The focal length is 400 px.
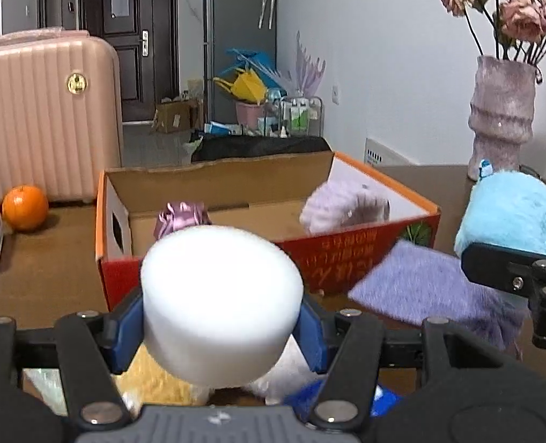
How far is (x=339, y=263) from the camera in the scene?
0.357 metres

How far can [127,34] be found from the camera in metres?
4.120

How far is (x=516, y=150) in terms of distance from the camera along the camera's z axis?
0.658 m

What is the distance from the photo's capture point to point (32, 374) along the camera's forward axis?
0.196m

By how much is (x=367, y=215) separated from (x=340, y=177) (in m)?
0.129

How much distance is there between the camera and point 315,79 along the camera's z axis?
2.226m

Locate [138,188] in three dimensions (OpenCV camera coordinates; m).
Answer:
(-0.170, -0.041, 0.486)

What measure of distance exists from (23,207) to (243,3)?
9.293 ft

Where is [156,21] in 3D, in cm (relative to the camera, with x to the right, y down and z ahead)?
(-132.1, -235.4, 413.9)

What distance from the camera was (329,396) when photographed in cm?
7.0

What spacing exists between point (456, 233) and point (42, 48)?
0.603 m

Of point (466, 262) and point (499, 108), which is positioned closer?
point (466, 262)

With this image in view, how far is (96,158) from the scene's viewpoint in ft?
1.656

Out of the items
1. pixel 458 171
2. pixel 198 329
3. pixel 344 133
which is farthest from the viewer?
pixel 344 133

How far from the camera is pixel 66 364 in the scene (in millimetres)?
73

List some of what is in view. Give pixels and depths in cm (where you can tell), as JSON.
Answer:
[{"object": "blue plush", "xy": [518, 215], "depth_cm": 16.6}, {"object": "white foam cylinder", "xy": [220, 300], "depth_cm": 12.0}, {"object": "purple drawstring pouch", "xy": [422, 284], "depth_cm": 27.3}, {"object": "pink satin bow", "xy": [181, 215]}, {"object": "pink suitcase", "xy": [20, 129], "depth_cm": 45.3}, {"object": "lilac fluffy scrunchie", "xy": [341, 204], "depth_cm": 42.1}]

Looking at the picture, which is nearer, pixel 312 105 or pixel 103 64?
pixel 103 64

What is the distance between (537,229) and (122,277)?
271mm
